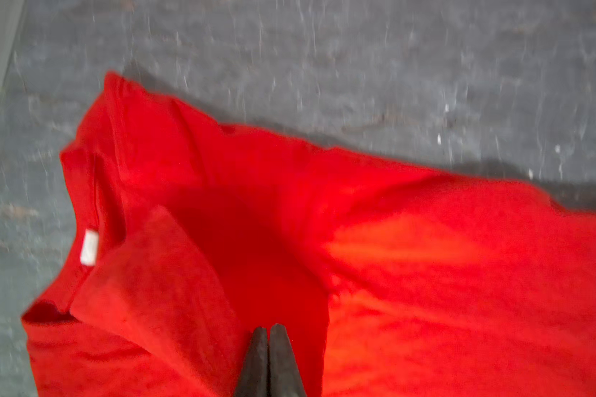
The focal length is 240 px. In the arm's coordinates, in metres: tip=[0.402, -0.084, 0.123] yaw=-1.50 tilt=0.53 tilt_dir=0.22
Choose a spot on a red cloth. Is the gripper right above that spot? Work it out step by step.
Red cloth: at (254, 228)
Spot straight below the gripper: (279, 279)
Gap right in the picture ≈ -0.020 m
Gap up in the picture ≈ 0.042 m
Picture right, in the arm's axes = (cos(yaw), sin(yaw)) = (cos(-1.50), sin(-1.50)) = (0.071, -0.997)
Picture up, in the arm's axes = (-sin(yaw), cos(yaw)) = (0.997, 0.071)
Move = gap right * picture right + gap up * picture up = -0.020 * (0.071, -0.997) + 0.042 * (0.997, 0.071) = (0.040, 0.023) m
Target = tip + move = (0.402, -0.084) + (0.040, 0.023) = (0.442, -0.061) m
Length of the move = sqrt(0.040^2 + 0.023^2) = 0.046 m
Lined up (within 0.02 m)? 0.046 >= 0.02, so no
